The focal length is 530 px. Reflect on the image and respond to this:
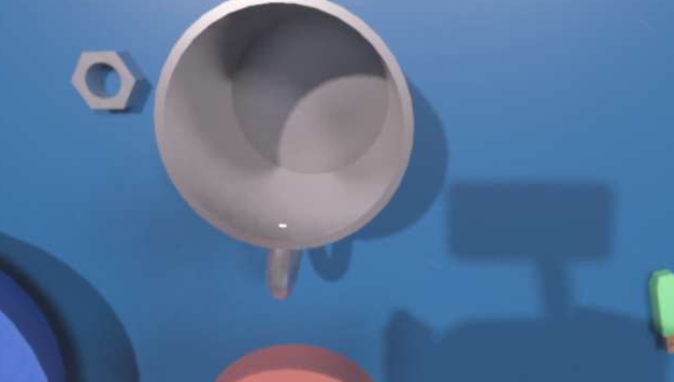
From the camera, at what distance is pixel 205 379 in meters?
0.311

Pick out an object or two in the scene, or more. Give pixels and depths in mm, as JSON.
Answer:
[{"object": "mug", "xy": [283, 124], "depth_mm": 264}, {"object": "nut", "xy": [94, 86], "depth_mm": 260}, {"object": "plug", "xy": [668, 309], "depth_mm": 276}]

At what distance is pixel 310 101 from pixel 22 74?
0.140m

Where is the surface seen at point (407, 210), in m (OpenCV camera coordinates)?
(0.038, 0.010, 0.278)

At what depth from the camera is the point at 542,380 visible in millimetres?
303

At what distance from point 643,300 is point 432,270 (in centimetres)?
12.0

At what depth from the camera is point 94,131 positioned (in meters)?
0.273

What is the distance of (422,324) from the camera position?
296mm

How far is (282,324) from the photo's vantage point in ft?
0.981

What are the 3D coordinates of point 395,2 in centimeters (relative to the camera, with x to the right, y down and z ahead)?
(2.8, -8.8, 25.0)

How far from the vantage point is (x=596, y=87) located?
0.256 m

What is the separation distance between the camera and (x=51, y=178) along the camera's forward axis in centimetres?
28.1

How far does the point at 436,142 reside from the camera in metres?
0.267
